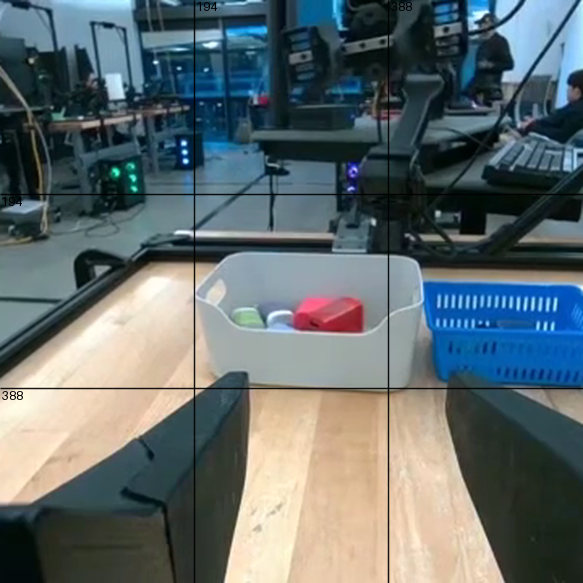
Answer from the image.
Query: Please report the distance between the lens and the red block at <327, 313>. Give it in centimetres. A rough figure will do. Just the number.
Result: 50
